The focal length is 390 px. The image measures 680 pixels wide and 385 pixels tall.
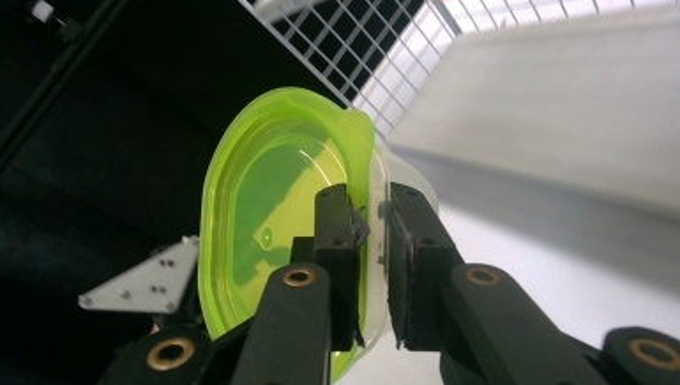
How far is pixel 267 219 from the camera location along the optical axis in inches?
7.54

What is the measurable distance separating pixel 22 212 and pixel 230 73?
668 mm

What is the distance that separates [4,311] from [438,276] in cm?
133.6

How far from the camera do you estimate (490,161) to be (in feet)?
1.013

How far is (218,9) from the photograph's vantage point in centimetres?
109.1

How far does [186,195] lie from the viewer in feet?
3.841

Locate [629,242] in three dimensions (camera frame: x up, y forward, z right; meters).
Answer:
(-0.029, 0.222, 0.166)

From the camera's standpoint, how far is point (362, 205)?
0.389ft

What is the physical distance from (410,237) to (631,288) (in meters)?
0.195

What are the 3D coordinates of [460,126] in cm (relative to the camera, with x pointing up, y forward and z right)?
(6.1, 35.6, 11.0)

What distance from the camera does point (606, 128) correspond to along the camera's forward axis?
254 millimetres

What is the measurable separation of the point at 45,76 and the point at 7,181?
27.9 centimetres

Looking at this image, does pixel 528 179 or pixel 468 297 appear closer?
pixel 468 297

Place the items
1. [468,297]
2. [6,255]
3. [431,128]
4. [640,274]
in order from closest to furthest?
[468,297] → [640,274] → [431,128] → [6,255]

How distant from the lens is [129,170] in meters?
1.083

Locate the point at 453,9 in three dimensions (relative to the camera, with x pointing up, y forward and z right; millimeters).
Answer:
(229, 482, 141)

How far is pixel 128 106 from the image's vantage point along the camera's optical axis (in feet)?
3.469

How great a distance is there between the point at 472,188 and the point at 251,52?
1011 mm

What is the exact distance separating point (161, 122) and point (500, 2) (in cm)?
98.0

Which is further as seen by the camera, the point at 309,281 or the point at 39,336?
the point at 39,336

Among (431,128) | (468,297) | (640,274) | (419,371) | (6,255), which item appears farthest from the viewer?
(6,255)

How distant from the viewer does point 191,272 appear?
1.006ft

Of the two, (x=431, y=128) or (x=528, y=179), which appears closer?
(x=528, y=179)
